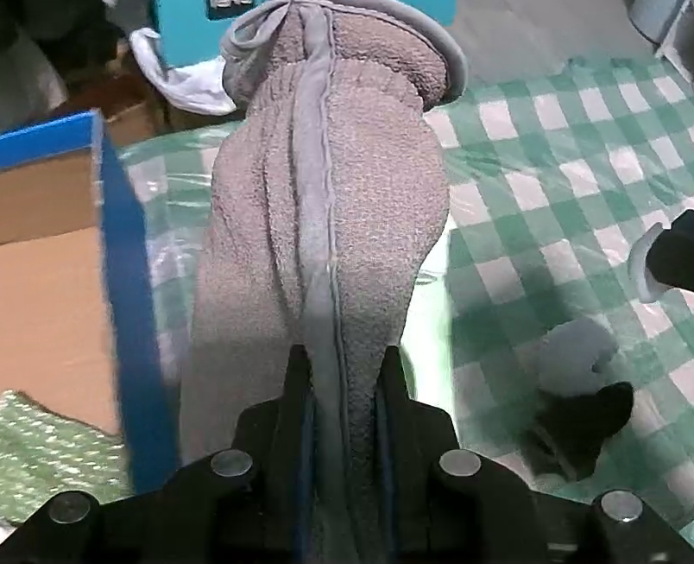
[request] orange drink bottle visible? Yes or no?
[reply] no
[request] What is the depth value of the grey terry towel mitt at <325, 194> (centimeters)? Not visible? Then just say "null".
[reply] 12.3 cm
[request] Need the farther of the spot at <666, 79> and the spot at <433, 69> from the camera.
[reply] the spot at <666, 79>
